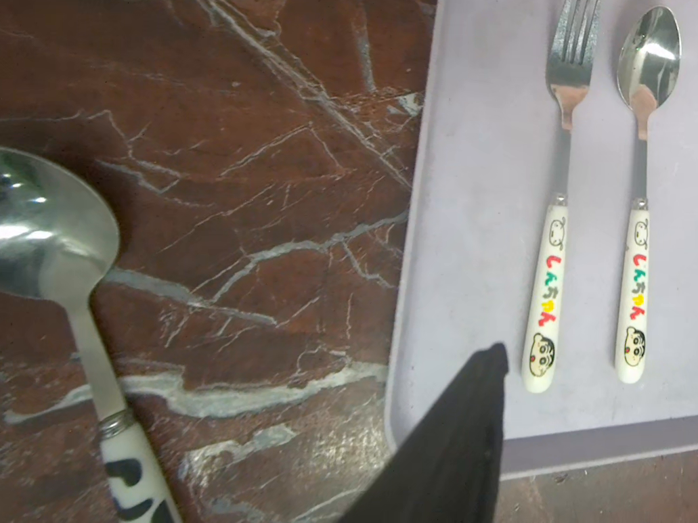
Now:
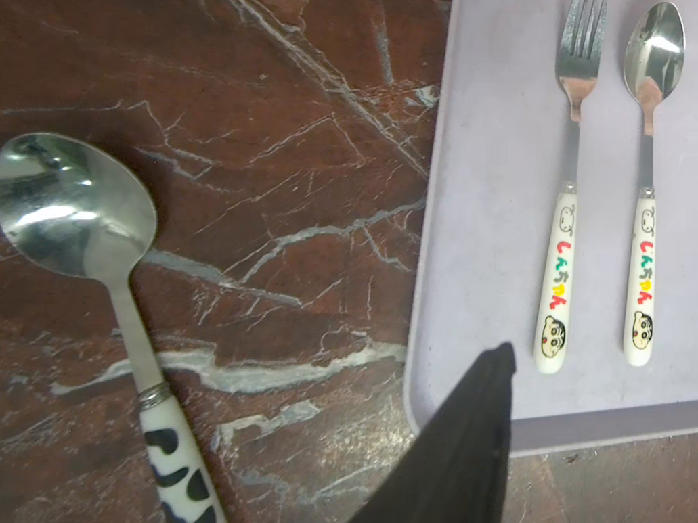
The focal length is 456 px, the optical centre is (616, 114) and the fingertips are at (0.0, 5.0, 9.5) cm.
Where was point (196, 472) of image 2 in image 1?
[161, 504]
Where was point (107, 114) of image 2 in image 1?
[65, 125]
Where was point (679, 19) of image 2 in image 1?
[675, 24]
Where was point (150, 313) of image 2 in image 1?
[113, 336]
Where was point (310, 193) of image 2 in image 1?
[286, 207]
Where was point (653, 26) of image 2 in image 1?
[648, 32]
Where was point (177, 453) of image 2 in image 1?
[140, 485]
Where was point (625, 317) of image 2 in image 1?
[616, 333]
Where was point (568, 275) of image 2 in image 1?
[557, 290]
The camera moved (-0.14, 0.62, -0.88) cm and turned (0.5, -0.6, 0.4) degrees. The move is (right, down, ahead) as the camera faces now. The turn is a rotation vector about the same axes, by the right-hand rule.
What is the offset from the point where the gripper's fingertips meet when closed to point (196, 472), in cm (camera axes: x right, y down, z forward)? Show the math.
Match in image 1: (161, 504)
Lens distortion: small
With the camera's turn undone = (161, 504) rotated by (-0.5, 0.6, -0.4) degrees = (170, 510)
Disparity in y = 510 - 472 = 38 px
Pixels from centre = 510 - 114 = 396 px
Depth = (focal length * move down - pixels from centre * move ahead) / disparity = (456 * 0.62 - 396 * (-0.88)) / 38 = (282.72 - (-348.48)) / 38 = 631.2 / 38 = 16.6 cm
Right of the camera ≈ -15.4 cm
Down from the camera ≈ 12.3 cm
Offset = (right, down, depth) - fingertips = (-15.4, 12.3, 16.6) - (0.0, 5.0, 9.5) = (-15.4, 7.3, 7.1) cm
Is that point where the fingertips would close? no
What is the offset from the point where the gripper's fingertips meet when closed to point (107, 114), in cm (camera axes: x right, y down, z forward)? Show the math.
Match in image 1: (65, 125)
Lens distortion: small
With the camera's turn undone = (65, 125) rotated by (-0.5, 0.6, -0.4) degrees = (77, 133)
Disparity in x = 77 - 107 = -30 px
Pixels from centre = 77 - 616 = -539 px
Depth = (focal length * move right - pixels from centre * move ahead) / disparity = (456 * (-0.14) - (-539) * (-0.88)) / (-30) = (-63.84 - 474.32) / (-30) = -538.16 / (-30) = 17.9 cm
Right of the camera = (x - centre x) * depth / focal length = (107 - 616) * 17.9 / 456 = -20.0 cm
Down from the camera = (y - centre y) * depth / focal length = (114 - 114) * 17.9 / 456 = 0.0 cm
Offset = (right, down, depth) - fingertips = (-20.0, 0.0, 17.9) - (0.0, 5.0, 9.5) = (-20.0, -5.0, 8.4) cm
Is that point where the fingertips would close? no
